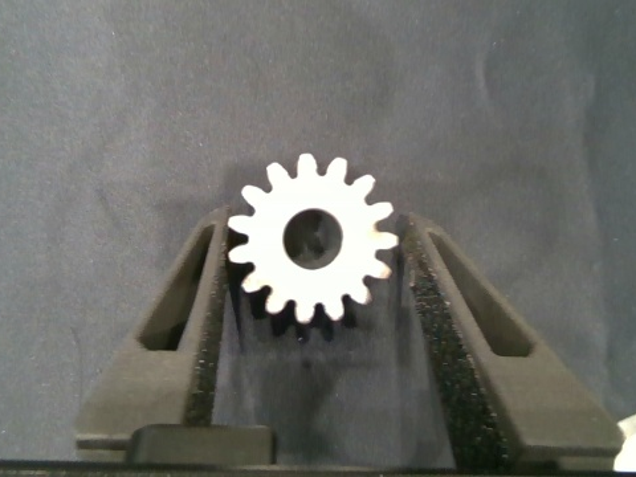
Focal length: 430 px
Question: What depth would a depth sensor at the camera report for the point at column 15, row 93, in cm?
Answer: 11.8 centimeters.

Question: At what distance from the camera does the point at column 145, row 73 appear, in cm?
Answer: 12.2 centimeters.

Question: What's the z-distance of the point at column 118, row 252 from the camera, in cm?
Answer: 12.4 centimeters.

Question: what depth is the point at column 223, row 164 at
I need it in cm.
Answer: 12.7 centimeters.

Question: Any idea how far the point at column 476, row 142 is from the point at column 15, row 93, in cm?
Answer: 13.9 centimeters.

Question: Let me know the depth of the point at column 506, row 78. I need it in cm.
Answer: 13.7 centimeters.

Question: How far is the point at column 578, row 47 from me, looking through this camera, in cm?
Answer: 14.0 centimeters.

